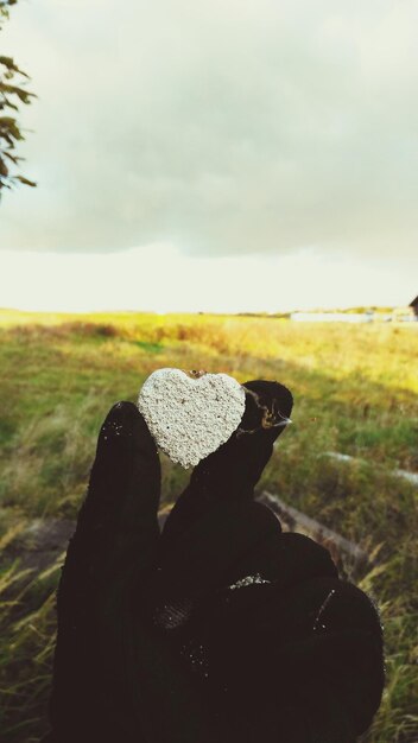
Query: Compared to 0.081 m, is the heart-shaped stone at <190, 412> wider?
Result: No.
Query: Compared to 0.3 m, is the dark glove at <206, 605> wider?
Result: No.
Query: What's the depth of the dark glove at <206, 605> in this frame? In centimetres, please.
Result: 22.9 cm.
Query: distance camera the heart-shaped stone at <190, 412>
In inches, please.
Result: 9.3 in.
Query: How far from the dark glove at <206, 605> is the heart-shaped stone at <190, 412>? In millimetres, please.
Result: 61 mm.
